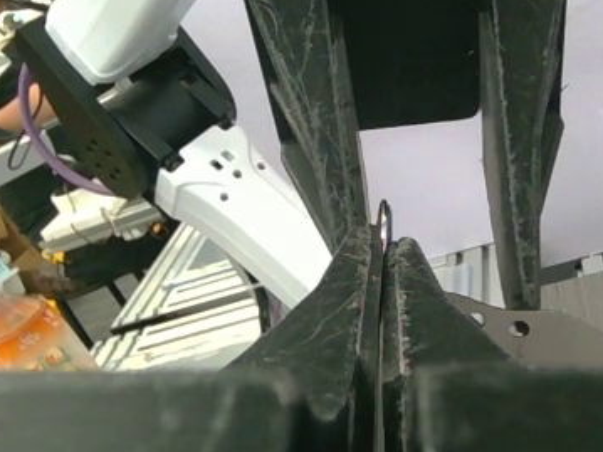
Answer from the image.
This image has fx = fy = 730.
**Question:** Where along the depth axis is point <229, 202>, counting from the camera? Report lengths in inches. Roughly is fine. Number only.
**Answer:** 18

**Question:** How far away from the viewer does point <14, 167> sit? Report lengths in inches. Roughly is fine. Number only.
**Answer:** 28

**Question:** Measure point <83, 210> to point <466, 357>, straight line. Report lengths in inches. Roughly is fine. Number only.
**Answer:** 54

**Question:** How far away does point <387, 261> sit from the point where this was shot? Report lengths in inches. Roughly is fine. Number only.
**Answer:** 5

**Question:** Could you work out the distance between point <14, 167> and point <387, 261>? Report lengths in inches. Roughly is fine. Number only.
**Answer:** 25

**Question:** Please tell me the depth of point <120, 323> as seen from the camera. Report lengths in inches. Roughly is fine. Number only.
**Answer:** 41

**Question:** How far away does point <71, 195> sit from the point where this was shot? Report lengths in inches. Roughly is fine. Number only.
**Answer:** 55

